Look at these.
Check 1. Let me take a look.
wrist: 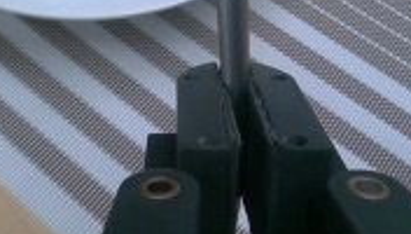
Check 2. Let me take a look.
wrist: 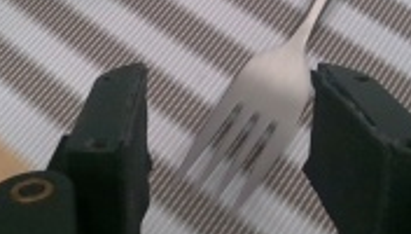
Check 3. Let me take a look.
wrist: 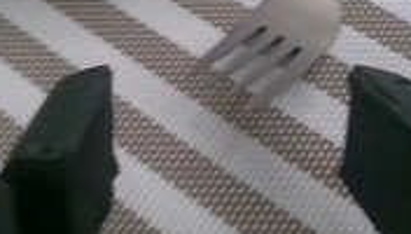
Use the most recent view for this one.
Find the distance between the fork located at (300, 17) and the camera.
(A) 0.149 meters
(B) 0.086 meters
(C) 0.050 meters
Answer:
(A)
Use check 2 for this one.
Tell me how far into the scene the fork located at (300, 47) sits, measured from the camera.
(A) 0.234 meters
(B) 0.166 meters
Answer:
(B)
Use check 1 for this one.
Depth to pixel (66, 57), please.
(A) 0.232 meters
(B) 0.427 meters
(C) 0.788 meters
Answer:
(A)
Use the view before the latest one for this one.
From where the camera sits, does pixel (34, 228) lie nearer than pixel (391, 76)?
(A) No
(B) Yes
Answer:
(B)
